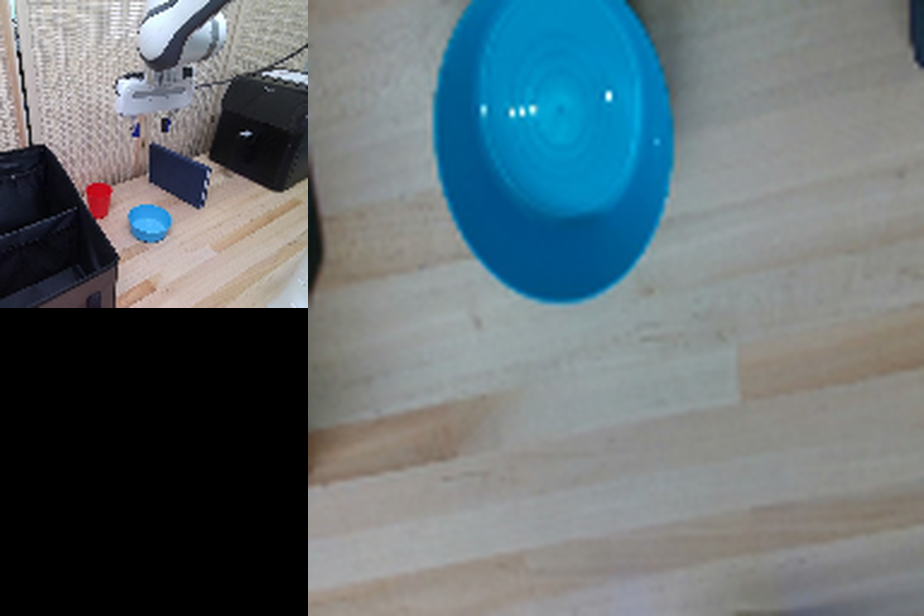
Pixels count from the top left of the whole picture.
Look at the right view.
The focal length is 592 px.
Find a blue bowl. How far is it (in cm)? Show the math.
Position in the image: (550, 146)
Edges: (435, 151), (671, 151)
Size in the image = 671 − 435 = 236 px
Real size ≈ 13.7 cm
Distance = focal length × real size ÷ size in the image = 592 × 13.7 ÷ 236 = 34.4 cm
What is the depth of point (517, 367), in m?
0.411
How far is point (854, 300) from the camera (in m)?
0.391
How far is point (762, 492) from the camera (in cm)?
43.6
